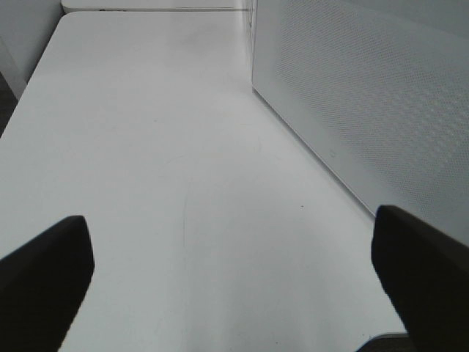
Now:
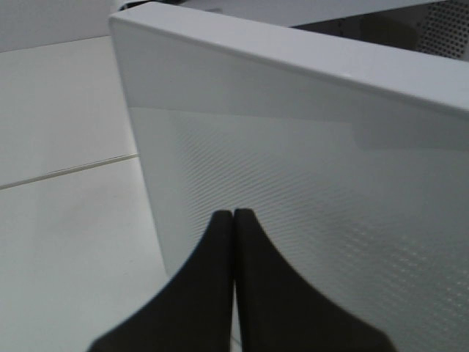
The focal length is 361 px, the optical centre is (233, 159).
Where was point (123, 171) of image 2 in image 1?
[227, 19]
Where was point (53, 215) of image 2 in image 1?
[177, 36]
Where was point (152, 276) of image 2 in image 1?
[237, 86]
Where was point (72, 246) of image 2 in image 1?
[189, 57]
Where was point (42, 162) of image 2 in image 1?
out of view
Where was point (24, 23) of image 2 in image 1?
out of view
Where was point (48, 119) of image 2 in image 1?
out of view
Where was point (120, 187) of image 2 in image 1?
[224, 29]
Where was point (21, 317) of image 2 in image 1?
[157, 86]
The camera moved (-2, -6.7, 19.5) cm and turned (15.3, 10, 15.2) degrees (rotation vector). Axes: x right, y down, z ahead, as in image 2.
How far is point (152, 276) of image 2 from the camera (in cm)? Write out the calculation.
In image 1: (237, 86)
Lens distortion: small
With the camera's turn undone = (237, 86) rotated by (-15.3, -10, -15.2) degrees = (168, 192)
Shift in y = 192 − 276 = -84 px
Pixels from centre = 192 − 159 = 33 px
Depth = (focal length × move down − pixels from centre × move ahead) / shift = (361 × (-6.7) − 33 × 19.5) / (-84) = (-2418.7 − 643.5) / (-84) = -3062.2 / (-84) = 36.5 cm
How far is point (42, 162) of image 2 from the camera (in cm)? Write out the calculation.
In image 1: out of view, so can't triangulate
Estimated depth ≈ 54.9 cm
